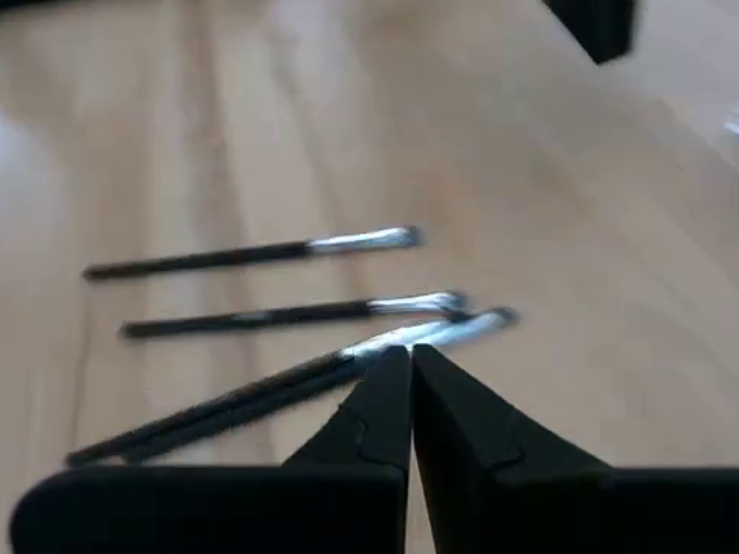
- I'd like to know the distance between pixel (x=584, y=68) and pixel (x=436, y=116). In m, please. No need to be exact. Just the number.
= 0.10
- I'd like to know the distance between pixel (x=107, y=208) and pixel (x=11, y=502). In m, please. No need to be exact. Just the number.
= 0.15
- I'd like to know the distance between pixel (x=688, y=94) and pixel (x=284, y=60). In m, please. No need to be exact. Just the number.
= 0.25
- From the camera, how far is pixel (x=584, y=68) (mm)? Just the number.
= 311
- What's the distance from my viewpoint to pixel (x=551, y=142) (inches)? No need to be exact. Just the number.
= 11
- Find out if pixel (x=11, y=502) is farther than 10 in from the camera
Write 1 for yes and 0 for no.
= 0
